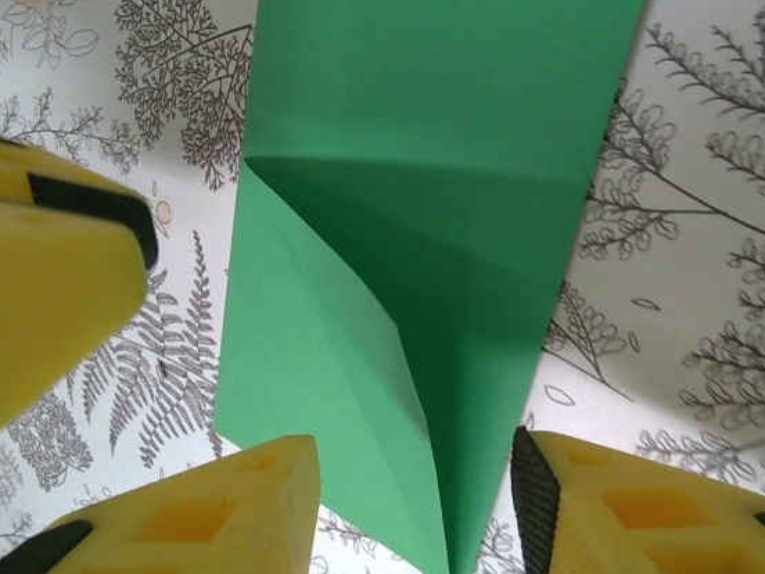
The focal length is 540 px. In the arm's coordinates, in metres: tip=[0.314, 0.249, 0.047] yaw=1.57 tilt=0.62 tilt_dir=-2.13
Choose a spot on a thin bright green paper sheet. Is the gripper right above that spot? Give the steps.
Thin bright green paper sheet: at (438, 64)
Where the gripper would land: (495, 392)
Error right in the picture ≈ -0.012 m
Error up in the picture ≈ 0.073 m
Picture right, in the arm's axes = (cos(yaw), sin(yaw)) = (cos(1.57), sin(1.57)) = (0.001, 1.000)
Picture up, in the arm's axes = (-sin(yaw), cos(yaw)) = (-1.000, 0.001)
Move = error right × picture right + error up × picture up = -0.012 × (0.001, 1.000) + 0.073 × (-1.000, 0.001) = (-0.073, -0.012) m
Target = tip + move = (0.314, 0.249) + (-0.073, -0.012) = (0.241, 0.237) m
Length of the move = √((-0.073)² + (-0.012)²) = 0.074 m
Lined up (within 0.02 m)? 0.074 ≥ 0.02, so no
